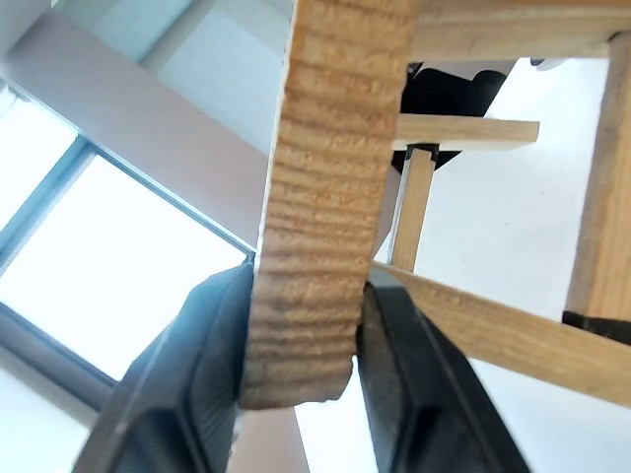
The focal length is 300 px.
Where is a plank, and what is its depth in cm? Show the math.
Location: (347, 54)
Endpoints: (266, 194), (379, 212)
Size in pixels = sqrt((379 - 266)^2 + (212 - 194)^2) = 114 px
True size ≈ 2.9 cm
Depth = focal length * true size / size in pixels = 300 * 2.9 / 114 = 7.6 cm
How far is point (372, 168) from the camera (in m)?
0.076
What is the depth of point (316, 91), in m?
0.072
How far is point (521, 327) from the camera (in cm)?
9.7
